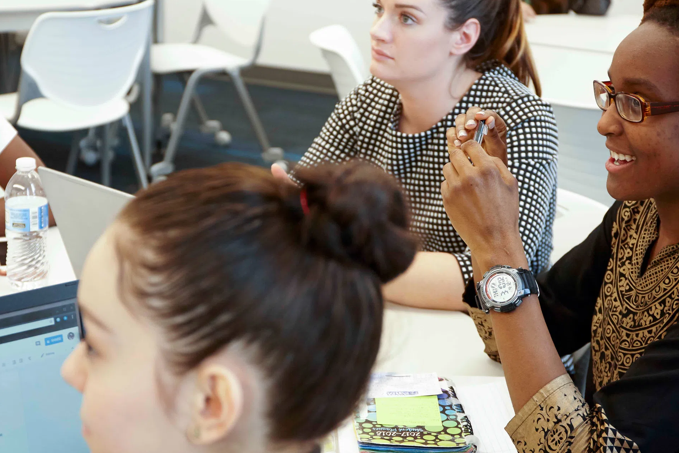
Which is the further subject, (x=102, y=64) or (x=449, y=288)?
(x=102, y=64)

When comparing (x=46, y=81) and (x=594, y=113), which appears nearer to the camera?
(x=594, y=113)

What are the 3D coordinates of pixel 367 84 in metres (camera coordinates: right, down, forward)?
(0.06, -0.31, 1.96)

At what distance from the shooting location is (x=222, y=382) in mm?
631

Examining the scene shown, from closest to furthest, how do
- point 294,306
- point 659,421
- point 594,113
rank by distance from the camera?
point 294,306
point 659,421
point 594,113

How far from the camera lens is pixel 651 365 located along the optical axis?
42.4 inches

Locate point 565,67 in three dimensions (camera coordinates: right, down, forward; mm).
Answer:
(735, -520, 2929)

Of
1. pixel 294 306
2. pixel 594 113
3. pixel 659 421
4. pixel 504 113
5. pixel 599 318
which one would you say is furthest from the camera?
pixel 594 113

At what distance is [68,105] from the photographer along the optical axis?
10.6ft

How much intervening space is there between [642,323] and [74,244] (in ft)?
3.14

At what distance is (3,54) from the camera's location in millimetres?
4239

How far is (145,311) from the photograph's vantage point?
0.65 m

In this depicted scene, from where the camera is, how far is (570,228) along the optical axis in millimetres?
1989

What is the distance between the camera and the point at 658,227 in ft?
4.09

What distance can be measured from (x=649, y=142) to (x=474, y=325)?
472 mm

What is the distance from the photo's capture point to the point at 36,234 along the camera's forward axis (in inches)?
62.1

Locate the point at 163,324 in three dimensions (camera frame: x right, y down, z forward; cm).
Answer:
(-13, 7, 64)

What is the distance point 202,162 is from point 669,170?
3.40 metres

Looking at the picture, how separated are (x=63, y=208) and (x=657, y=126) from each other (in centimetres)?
100

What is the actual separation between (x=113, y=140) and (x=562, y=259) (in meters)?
2.93

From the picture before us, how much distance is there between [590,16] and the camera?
3.88 metres

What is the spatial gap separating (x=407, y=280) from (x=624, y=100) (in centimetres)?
52

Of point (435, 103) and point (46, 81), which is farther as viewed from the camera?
point (46, 81)
